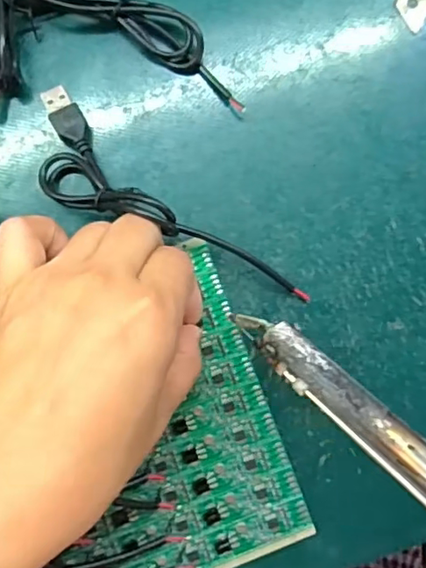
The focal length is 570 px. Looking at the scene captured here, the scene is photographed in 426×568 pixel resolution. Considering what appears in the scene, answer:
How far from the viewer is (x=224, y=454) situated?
263 millimetres

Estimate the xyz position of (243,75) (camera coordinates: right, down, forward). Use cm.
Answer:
(1.5, -10.2, 27.4)

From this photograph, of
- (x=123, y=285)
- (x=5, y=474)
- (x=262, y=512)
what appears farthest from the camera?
(x=262, y=512)

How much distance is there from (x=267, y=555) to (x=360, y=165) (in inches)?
7.26

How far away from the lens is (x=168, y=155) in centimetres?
26.9

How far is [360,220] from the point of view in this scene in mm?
272

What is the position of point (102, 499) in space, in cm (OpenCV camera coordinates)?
(-3.6, 6.9, 19.0)

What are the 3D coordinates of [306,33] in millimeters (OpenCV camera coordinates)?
(46, -123, 274)

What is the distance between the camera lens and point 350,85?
27.4cm

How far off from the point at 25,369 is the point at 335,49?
206mm

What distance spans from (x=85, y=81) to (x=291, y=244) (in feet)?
0.41

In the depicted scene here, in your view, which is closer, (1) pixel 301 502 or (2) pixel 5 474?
(2) pixel 5 474

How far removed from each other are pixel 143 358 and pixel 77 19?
18.0 cm

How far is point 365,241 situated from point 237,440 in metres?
0.11

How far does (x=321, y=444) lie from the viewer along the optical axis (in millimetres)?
265

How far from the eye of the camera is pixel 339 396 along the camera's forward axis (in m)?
0.21

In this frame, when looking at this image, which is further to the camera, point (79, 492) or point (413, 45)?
point (413, 45)

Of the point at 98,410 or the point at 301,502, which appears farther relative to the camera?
the point at 301,502

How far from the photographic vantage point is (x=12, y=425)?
181 millimetres

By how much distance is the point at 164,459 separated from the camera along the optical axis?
262 mm

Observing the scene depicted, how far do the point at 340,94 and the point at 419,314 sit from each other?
11.2 centimetres

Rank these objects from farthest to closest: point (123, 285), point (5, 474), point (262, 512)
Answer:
1. point (262, 512)
2. point (123, 285)
3. point (5, 474)

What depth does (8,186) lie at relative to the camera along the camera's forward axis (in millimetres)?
270
